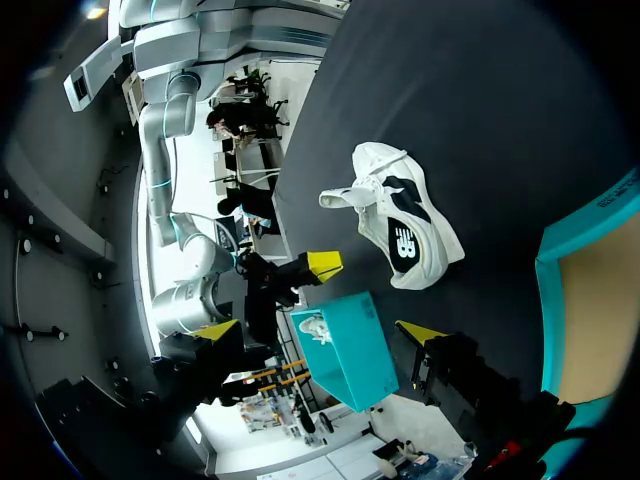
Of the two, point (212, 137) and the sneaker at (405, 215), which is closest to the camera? sneaker at (405, 215)
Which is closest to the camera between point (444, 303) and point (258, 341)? point (258, 341)
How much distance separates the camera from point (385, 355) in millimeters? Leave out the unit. 474
